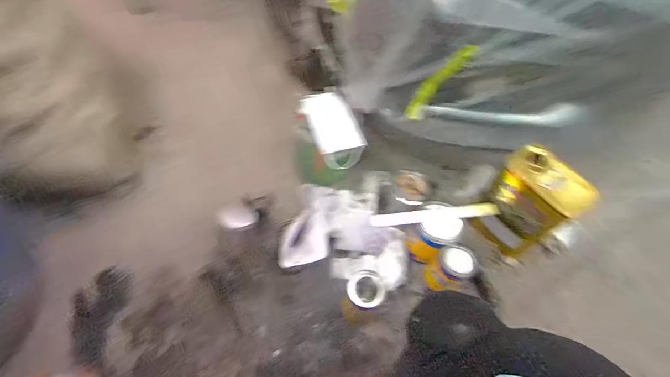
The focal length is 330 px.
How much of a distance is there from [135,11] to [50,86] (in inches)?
48.21

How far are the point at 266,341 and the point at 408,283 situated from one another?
13.62 inches

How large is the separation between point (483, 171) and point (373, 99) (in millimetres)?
438

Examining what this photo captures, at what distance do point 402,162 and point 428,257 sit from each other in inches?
14.29

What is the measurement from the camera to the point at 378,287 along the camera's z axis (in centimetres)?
66.8

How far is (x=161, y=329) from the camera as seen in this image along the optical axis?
0.737 m

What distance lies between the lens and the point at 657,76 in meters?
0.940

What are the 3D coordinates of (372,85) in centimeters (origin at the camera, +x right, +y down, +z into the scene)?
(7.9, -21.7, 70.5)

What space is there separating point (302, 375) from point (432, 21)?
0.736m

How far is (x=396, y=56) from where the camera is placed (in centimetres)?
65.6

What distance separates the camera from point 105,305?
0.807 meters

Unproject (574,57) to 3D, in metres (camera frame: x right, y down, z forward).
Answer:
(0.452, -0.248, 0.633)

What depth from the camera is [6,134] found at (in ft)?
2.218

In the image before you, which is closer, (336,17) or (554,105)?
(336,17)

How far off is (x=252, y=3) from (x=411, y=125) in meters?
0.662

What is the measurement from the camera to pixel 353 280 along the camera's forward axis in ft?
2.168

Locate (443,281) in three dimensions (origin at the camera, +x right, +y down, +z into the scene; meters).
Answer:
(0.249, 0.212, 0.767)

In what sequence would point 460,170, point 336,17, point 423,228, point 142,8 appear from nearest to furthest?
1. point 336,17
2. point 423,228
3. point 460,170
4. point 142,8

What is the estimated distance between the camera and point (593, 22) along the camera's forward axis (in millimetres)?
575

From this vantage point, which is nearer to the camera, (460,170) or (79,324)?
(79,324)

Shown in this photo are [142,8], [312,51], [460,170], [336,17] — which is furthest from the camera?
[142,8]

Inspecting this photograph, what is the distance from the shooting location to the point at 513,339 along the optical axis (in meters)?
0.723
